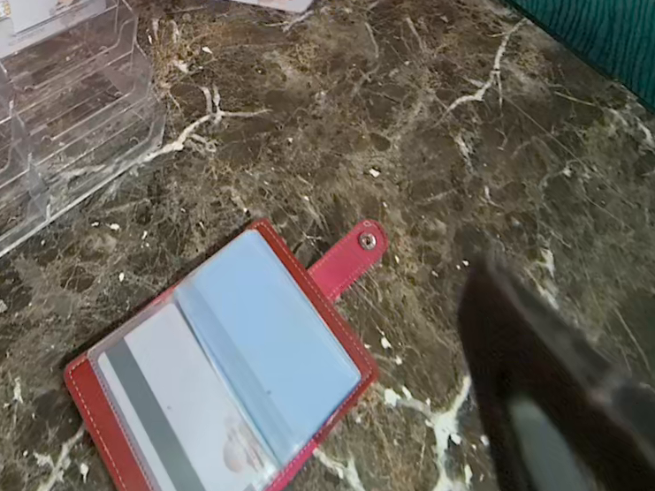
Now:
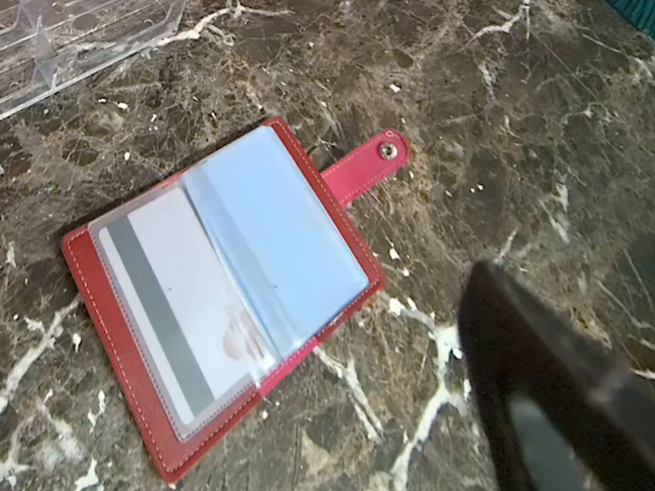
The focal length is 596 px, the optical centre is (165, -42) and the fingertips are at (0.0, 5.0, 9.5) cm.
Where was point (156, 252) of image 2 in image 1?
[154, 370]
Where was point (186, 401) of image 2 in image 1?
out of view
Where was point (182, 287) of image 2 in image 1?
[181, 404]
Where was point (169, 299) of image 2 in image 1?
[169, 417]
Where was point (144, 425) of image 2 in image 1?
out of view
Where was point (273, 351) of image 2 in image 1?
[273, 459]
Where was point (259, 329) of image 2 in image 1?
[258, 438]
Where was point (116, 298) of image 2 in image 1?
[118, 423]
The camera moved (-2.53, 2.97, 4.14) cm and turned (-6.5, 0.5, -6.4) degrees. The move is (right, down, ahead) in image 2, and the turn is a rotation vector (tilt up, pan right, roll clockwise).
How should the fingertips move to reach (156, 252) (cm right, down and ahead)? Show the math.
In image 1: (154, 370)
Lens distortion: small, but non-square pixels can throw off triangulation
Depth ~ 30.4 cm
Right of the camera ~ -0.4 cm
Down from the camera ~ 14.0 cm
From the fingertips = (right, down, depth) - fingertips = (-0.4, 14.0, 30.4) - (0.0, 5.0, 9.5) = (-0.4, 9.0, 20.9) cm
Would the fingertips close on that exact spot? no
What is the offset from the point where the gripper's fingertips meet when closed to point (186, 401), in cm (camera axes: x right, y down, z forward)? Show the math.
In image 1: out of view, so can't triangulate
Depth ~ 26.9 cm
Right of the camera ~ 1.0 cm
Down from the camera ~ 18.8 cm
From the fingertips = (right, down, depth) - fingertips = (1.0, 18.8, 26.9) - (0.0, 5.0, 9.5) = (1.0, 13.8, 17.4) cm
Would the fingertips close on that exact spot? no
